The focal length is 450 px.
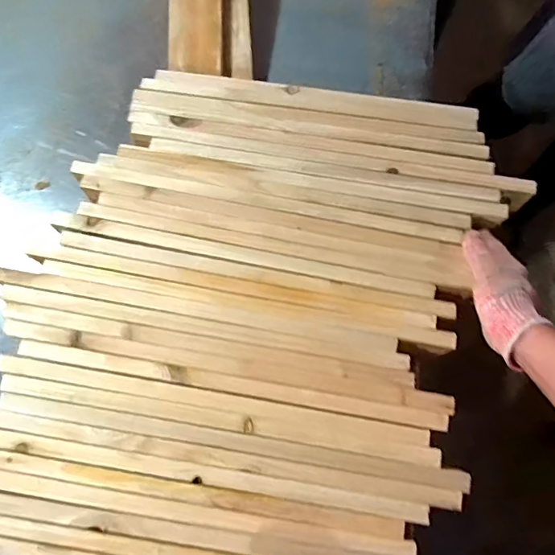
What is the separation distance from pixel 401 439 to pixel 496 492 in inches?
36.11

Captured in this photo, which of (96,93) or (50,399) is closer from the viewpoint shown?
(50,399)

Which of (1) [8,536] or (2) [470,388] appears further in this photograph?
(2) [470,388]

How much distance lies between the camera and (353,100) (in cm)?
61.4

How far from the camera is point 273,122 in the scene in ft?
2.001

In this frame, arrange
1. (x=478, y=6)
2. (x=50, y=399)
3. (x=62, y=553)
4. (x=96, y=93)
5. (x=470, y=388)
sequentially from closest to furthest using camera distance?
(x=62, y=553)
(x=50, y=399)
(x=96, y=93)
(x=470, y=388)
(x=478, y=6)

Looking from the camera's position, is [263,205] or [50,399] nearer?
[50,399]

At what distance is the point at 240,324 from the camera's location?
0.526 m

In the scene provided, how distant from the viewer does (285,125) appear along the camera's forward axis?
0.608 m

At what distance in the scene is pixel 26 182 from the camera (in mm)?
669

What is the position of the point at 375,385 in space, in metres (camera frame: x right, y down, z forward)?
(0.109, 0.120, 0.505)

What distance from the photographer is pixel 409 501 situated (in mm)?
467

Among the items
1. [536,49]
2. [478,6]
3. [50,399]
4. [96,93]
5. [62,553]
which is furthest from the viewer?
[478,6]

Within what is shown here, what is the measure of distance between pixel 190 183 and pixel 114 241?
12.0 centimetres

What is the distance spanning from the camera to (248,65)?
2.329 ft

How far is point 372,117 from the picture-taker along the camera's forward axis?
0.609 m

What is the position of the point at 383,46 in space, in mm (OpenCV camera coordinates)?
(173, -378, 742)

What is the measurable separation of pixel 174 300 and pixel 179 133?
23.4 centimetres

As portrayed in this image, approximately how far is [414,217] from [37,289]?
472mm

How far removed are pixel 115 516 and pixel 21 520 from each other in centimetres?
9.4

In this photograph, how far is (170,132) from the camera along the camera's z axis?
614mm

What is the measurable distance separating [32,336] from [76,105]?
15.37 inches

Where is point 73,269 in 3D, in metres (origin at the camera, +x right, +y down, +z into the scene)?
(-0.248, -0.009, 0.553)
